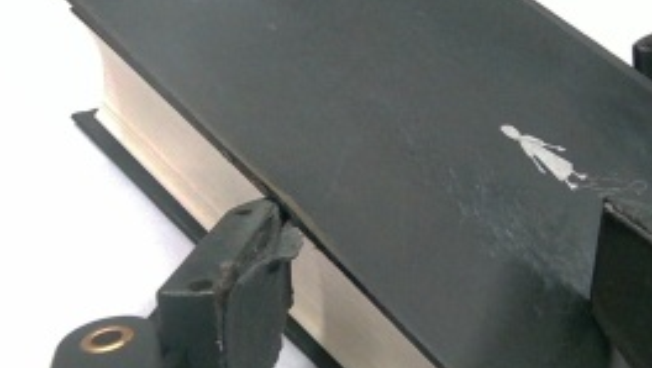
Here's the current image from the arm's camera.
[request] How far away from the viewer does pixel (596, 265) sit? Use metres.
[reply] 0.088 metres or so.
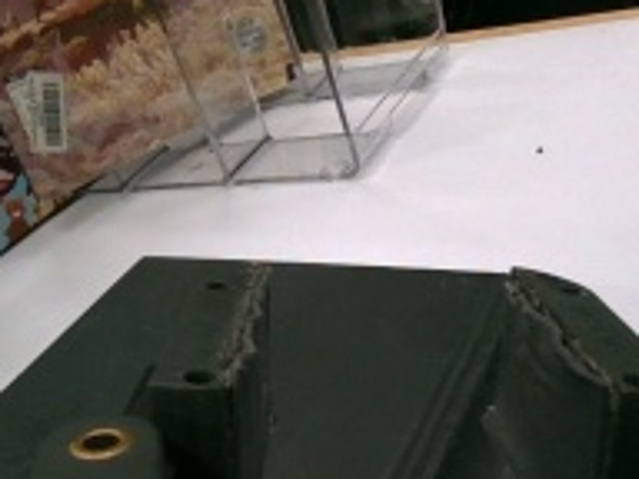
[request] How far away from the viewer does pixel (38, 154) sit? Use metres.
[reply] 0.383 metres or so.
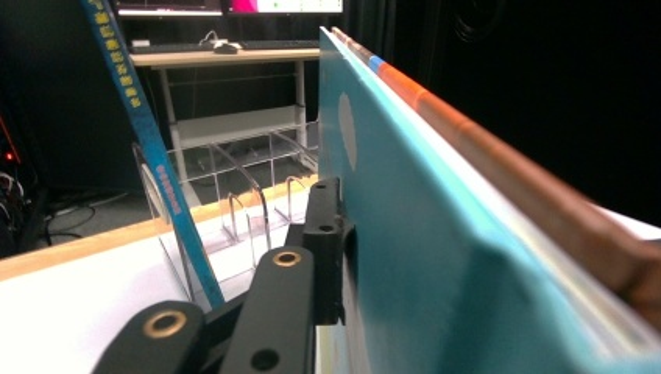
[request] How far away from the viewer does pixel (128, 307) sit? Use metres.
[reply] 0.336 metres or so.
